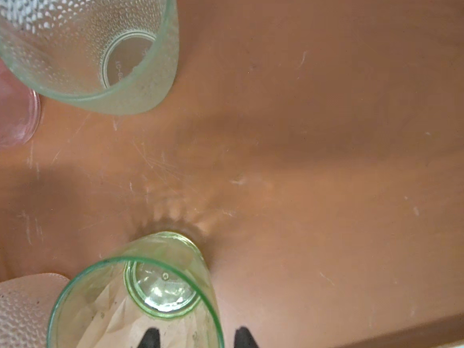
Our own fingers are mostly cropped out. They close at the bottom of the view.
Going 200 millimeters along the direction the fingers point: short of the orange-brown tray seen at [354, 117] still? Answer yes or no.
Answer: No
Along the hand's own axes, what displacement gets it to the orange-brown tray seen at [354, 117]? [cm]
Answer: Right 10.1 centimeters, up 4.8 centimeters and forward 10.7 centimeters
